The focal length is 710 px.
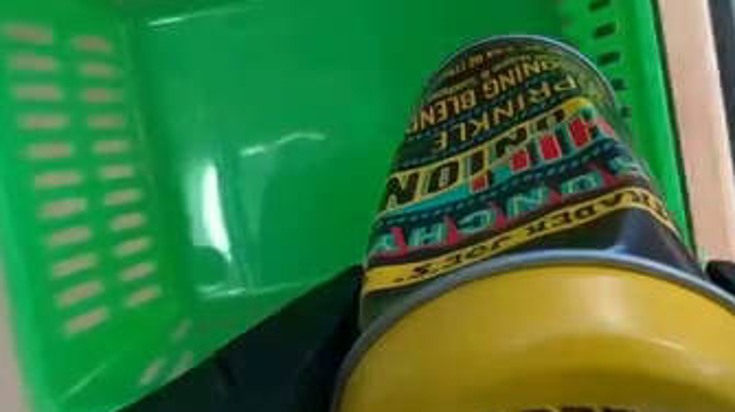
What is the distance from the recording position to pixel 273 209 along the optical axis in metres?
0.220

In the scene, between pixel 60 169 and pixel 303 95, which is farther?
pixel 303 95

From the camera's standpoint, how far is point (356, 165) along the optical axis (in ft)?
0.713

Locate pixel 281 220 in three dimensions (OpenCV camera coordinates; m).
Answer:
(-0.024, 0.004, 0.220)

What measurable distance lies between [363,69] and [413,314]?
6.16 inches

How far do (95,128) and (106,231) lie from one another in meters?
0.027

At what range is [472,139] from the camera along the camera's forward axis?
4.18 inches

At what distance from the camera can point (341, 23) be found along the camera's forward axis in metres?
0.213

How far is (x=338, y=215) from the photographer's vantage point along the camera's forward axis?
0.219 m

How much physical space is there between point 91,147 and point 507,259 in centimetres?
15.8

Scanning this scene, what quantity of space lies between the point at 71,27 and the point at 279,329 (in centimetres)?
13.9

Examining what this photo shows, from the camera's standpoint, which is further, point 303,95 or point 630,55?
point 303,95

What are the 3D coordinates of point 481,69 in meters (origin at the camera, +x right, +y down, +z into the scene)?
(0.021, -0.025, 0.129)

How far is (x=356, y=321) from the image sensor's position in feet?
0.295

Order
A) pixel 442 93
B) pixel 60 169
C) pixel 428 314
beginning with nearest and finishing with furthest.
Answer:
pixel 428 314 → pixel 442 93 → pixel 60 169

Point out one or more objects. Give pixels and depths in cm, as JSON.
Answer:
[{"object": "yellow-lidded seasoning jar", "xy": [556, 264], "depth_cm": 6.3}, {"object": "green bin", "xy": [119, 229], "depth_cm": 20.4}]

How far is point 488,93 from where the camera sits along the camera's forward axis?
0.119 meters

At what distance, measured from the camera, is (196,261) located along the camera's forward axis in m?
0.224
